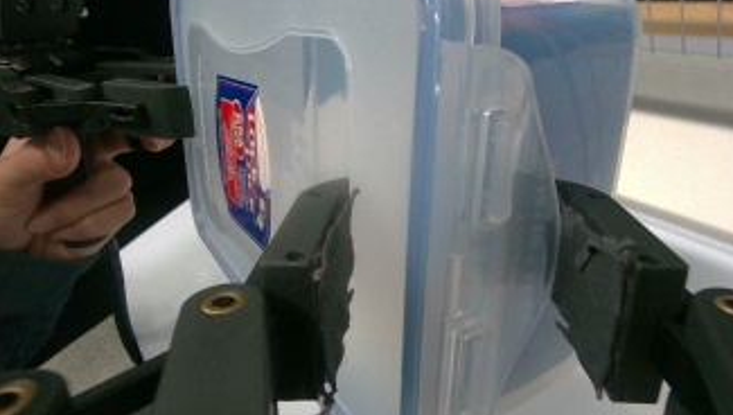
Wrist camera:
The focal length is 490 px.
dist the box at <307, 64> to the spot at <639, 129> in centimeters? Don't guess: give unknown if it isn't shown.

28.4 cm

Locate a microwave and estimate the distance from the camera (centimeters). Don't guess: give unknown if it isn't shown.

unknown

